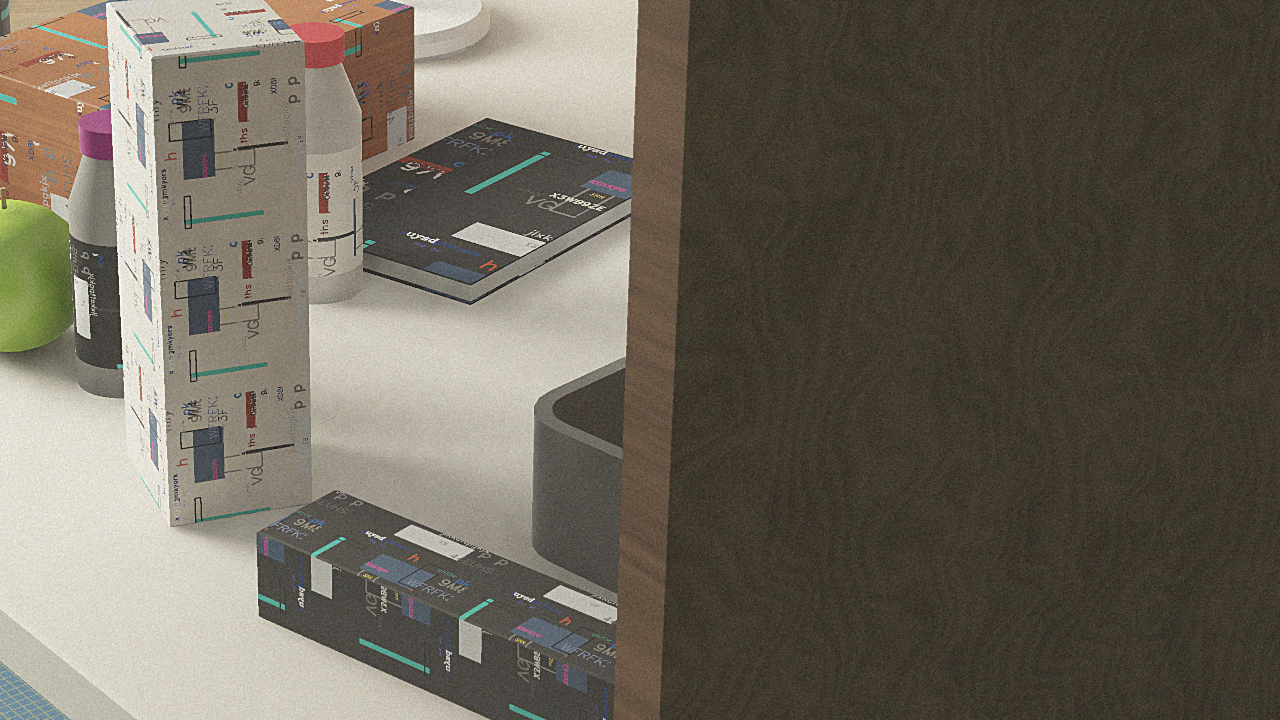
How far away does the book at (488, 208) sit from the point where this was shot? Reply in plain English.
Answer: Roughly 1.56 m from the viewpoint.
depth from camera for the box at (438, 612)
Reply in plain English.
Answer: About 1.13 m from the camera.
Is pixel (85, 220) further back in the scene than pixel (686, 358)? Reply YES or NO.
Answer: YES
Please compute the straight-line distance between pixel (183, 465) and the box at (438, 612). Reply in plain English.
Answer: Somewhere around 0.17 m.
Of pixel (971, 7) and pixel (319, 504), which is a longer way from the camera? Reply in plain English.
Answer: Pixel (319, 504) is the more distant one.
